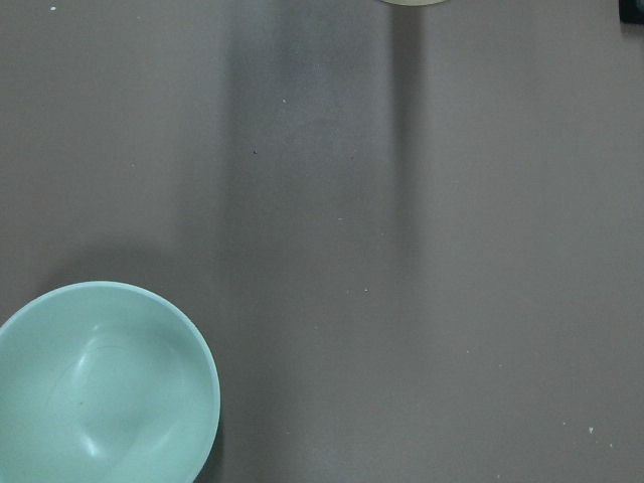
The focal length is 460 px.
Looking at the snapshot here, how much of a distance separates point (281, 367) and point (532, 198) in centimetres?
21.7

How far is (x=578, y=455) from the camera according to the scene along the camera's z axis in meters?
0.318

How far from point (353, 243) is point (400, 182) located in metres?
0.056

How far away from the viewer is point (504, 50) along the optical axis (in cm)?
35.1

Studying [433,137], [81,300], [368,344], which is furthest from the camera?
[433,137]

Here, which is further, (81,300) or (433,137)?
(433,137)

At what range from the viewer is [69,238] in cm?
31.8

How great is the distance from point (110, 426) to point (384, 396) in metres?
0.180

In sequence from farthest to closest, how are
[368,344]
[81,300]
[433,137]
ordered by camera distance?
[433,137]
[368,344]
[81,300]

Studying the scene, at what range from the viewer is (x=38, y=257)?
315 mm

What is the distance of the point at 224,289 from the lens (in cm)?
31.9

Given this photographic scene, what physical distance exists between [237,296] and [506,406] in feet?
0.655

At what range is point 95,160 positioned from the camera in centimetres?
32.5

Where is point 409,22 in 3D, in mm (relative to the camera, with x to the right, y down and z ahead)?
(66, -164, 350)

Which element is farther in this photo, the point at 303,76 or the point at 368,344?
the point at 303,76

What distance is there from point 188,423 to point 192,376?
0.029 meters

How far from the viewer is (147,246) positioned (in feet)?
1.050

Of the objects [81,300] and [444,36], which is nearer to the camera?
[81,300]

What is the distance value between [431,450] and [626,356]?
15.5 centimetres

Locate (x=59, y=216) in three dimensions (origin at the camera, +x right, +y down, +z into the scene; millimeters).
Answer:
(-181, -16, 319)

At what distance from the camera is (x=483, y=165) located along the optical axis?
339 millimetres

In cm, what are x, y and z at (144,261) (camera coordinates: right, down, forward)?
(-12.2, 1.5, 31.9)

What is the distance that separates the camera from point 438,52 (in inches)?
13.71
